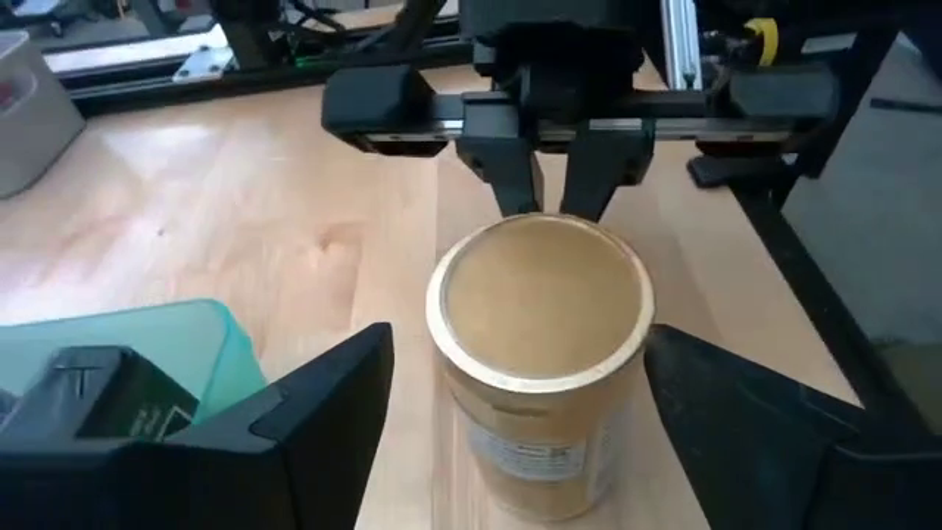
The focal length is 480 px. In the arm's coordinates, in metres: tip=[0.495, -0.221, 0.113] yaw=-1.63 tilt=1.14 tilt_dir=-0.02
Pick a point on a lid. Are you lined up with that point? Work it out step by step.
Lid: at (540, 301)
Going straight down, the gripper lands at: (519, 357)
Offset right in the picture ≈ 0.007 m
Offset up in the picture ≈ 0.015 m
Picture right, in the arm's axes = (cos(yaw), sin(yaw)) = (cos(-1.63), sin(-1.63)) = (-0.059, -0.998)
Picture up, in the arm's axes = (-sin(yaw), cos(yaw)) = (0.998, -0.059)
Move = offset right · picture right + offset up · picture up = 0.007 · (-0.059, -0.998) + 0.015 · (0.998, -0.059) = (0.015, -0.008) m
New position = tip + move = (0.495, -0.221) + (0.015, -0.008) = (0.510, -0.229) m
Length of the move = √(0.015² + (-0.008)²) = 0.017 m
Lined up (within 0.02 m)? 0.017 < 0.02, so yes
